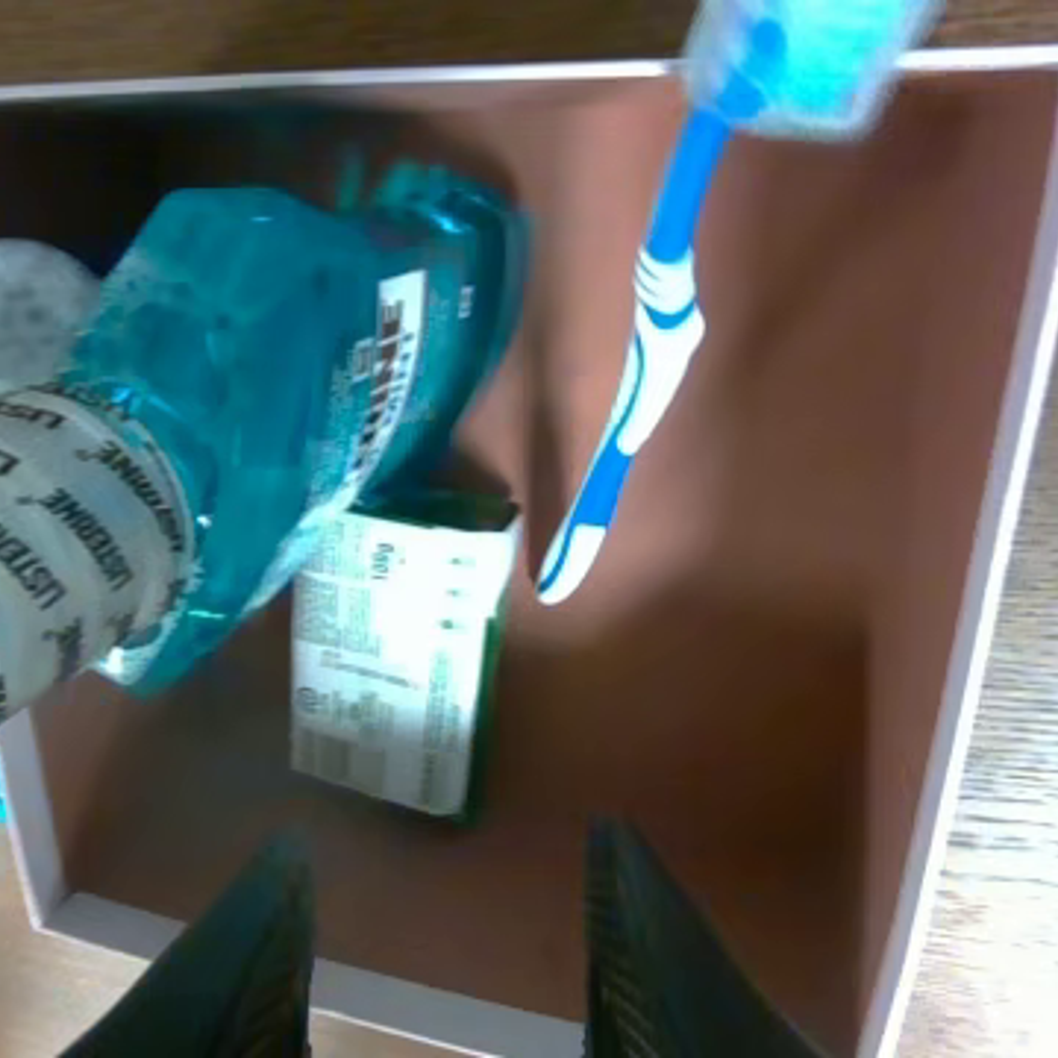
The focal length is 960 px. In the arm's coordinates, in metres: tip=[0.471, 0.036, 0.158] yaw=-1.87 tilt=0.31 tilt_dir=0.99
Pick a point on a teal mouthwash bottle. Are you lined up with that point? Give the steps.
Teal mouthwash bottle: at (60, 530)
Going straight down, the gripper lands at: (611, 469)
Gap right in the picture ≈ -0.037 m
Gap up in the picture ≈ 0.032 m (as if seen from straight overhead; perspective puts the point's pixel below the landing spot)
Picture right, in the arm's axes = (cos(yaw), sin(yaw)) = (cos(-1.87), sin(-1.87)) = (-0.295, -0.956)
Picture up, in the arm's axes = (-sin(yaw), cos(yaw)) = (0.956, -0.295)
Move = gap right × picture right + gap up × picture up = -0.037 × (-0.295, -0.956) + 0.032 × (0.956, -0.295) = (0.042, 0.026) m
Goal = tip + move = (0.471, 0.036) + (0.042, 0.026) = (0.513, 0.062) m
Length of the move = √(0.042² + 0.026²) = 0.049 m
Lined up (within 0.02 m)? 0.049 ≥ 0.02, so no
